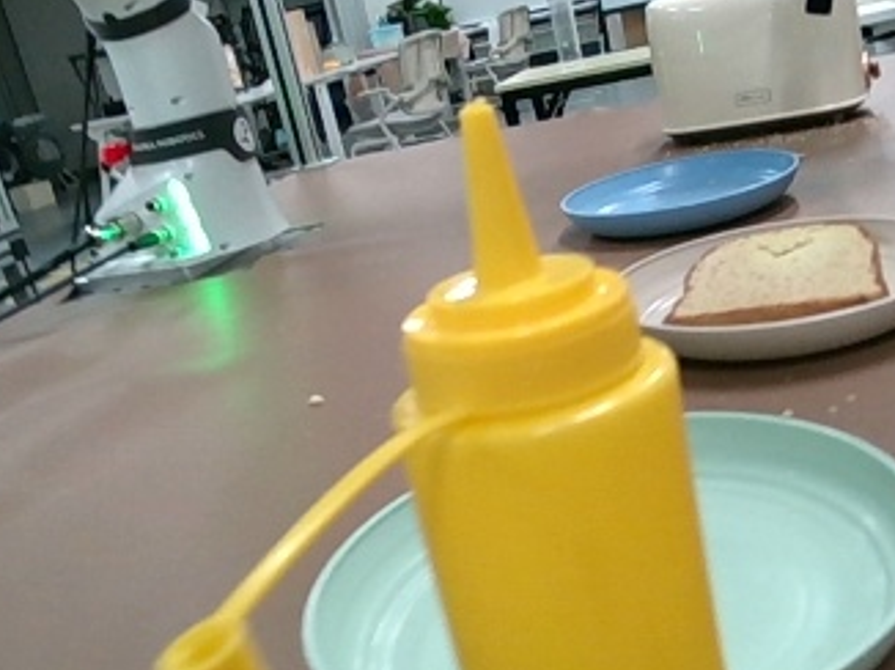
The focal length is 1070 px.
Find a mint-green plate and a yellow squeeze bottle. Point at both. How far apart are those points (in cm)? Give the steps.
Mint-green plate: at (814, 517), depth ~ 36.3 cm
Yellow squeeze bottle: at (550, 481), depth ~ 15.5 cm
Gap in the image plane ~ 10.1 cm
Depth gap = 36.3 - 15.5 = 20.8 cm
Distance = sqrt(gap in the image plane**2 + depth gap**2) = sqrt(10.1**2 + 20.8**2) = 23.1 cm
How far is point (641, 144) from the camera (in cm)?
128.0
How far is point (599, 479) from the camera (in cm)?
15.7
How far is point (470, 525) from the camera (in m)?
0.16
